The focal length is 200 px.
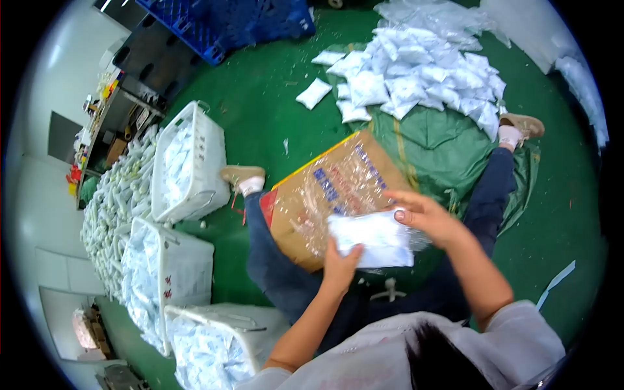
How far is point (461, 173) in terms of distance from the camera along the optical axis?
24.17 inches

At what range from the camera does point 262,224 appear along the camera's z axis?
0.653m

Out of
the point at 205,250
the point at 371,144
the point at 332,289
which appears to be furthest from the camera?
the point at 205,250

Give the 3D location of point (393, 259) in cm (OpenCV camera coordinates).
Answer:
(15.6, 12.5, 33.2)

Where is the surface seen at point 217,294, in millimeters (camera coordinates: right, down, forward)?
(-494, 554, 889)

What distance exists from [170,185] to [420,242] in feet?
3.569

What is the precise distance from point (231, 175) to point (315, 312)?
0.764 m

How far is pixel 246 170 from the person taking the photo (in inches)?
35.24

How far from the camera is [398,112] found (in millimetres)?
719

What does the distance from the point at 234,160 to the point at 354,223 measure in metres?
0.887

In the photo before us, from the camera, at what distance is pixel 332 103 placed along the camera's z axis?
88.3cm

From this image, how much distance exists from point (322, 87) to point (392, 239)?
2.768ft

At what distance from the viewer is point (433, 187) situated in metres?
0.617

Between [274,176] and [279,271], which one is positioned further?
[274,176]

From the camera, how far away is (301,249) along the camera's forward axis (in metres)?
0.577

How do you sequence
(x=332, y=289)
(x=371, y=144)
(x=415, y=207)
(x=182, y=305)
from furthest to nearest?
(x=182, y=305) → (x=371, y=144) → (x=332, y=289) → (x=415, y=207)

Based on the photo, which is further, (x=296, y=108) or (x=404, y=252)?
(x=296, y=108)

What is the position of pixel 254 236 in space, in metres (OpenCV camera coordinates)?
(-0.182, 0.150, 0.643)

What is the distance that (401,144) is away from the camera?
733 mm

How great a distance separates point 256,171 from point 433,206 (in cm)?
77.0

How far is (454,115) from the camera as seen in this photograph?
65.2 cm

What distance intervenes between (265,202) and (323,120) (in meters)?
0.485

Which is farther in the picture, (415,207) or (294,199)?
(294,199)
